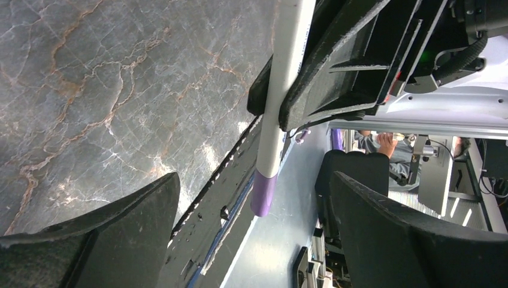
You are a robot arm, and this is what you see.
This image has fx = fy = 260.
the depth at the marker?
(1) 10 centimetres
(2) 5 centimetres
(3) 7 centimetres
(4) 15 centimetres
1

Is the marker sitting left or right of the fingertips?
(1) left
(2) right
2

